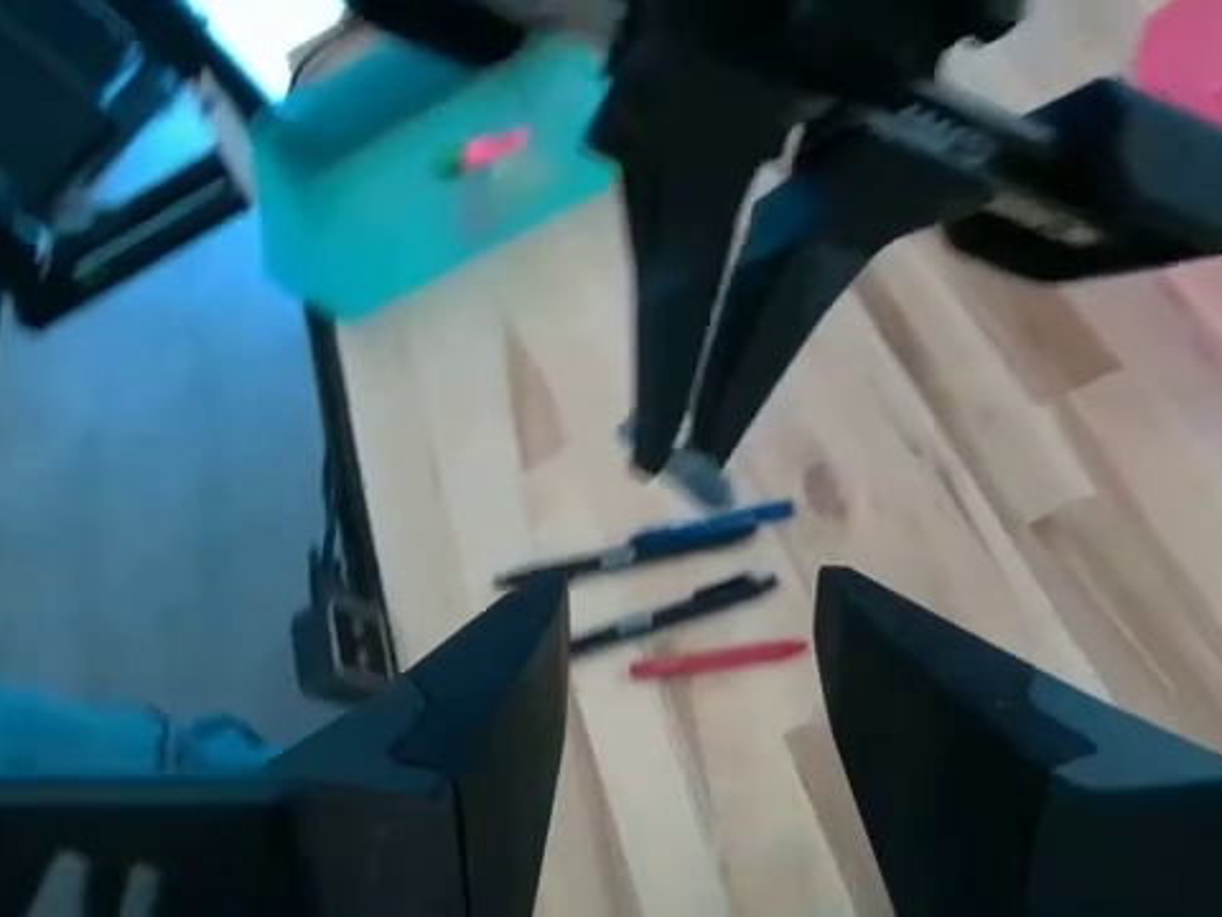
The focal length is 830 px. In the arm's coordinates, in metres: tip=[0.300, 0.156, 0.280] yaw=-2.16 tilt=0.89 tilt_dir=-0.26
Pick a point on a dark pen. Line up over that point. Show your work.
Dark pen: pixel (737, 589)
Going straight down, the gripper lands at: (903, 793)
Offset right in the picture ≈ -0.065 m
Offset up in the picture ≈ 0.095 m
Picture right, in the arm's axes = (cos(yaw), sin(yaw)) = (cos(-2.16), sin(-2.16)) = (-0.556, -0.831)
Picture up, in the arm's axes = (-sin(yaw), cos(yaw)) = (0.831, -0.556)
Move = offset right * picture right + offset up * picture up = -0.065 * (-0.556, -0.831) + 0.095 * (0.831, -0.556) = (0.115, 0.001) m
Target = tip + move = (0.300, 0.156) + (0.115, 0.001) = (0.415, 0.157) m
Distance to move = sqrt(0.115^2 + 0.001^2) = 0.115 m
Already lined up (within 0.02 m)? 0.115 >= 0.02, so no
